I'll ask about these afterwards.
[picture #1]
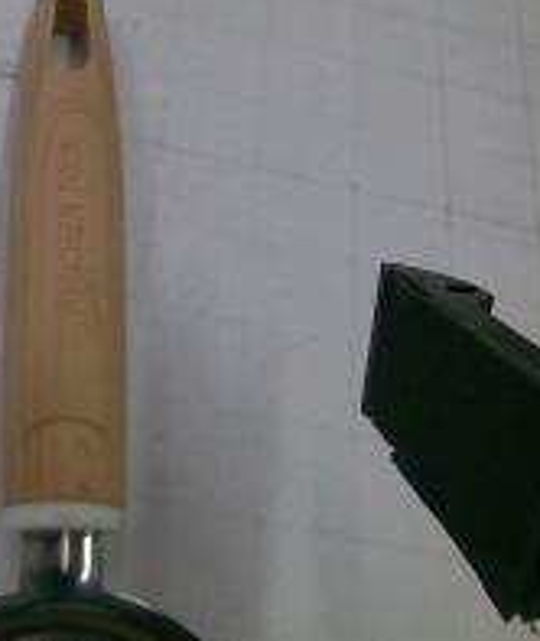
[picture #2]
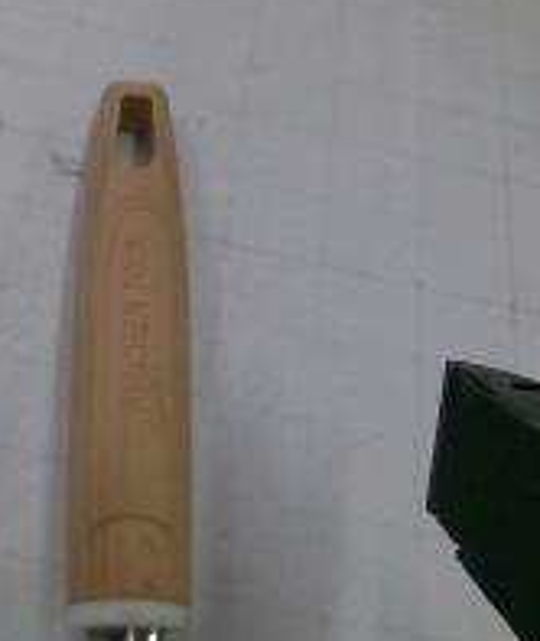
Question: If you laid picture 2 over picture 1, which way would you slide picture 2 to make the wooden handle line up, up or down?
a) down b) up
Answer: b)

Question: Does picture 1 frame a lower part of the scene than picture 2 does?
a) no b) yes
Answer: b)

